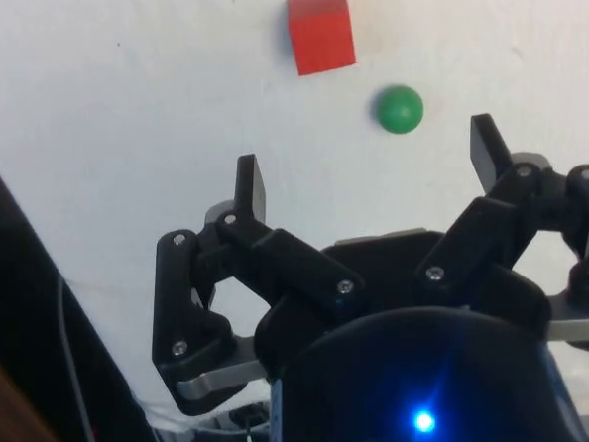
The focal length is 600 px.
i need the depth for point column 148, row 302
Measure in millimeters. 779
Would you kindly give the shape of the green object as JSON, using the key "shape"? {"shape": "sphere"}
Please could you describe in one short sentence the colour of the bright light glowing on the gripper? The light on the gripper is glowing bright blue.
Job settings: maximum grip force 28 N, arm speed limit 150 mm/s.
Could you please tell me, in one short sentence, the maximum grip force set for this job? The maximum grip force is set to 28 N.
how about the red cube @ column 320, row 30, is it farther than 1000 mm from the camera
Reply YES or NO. NO.
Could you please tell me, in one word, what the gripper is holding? Nothing
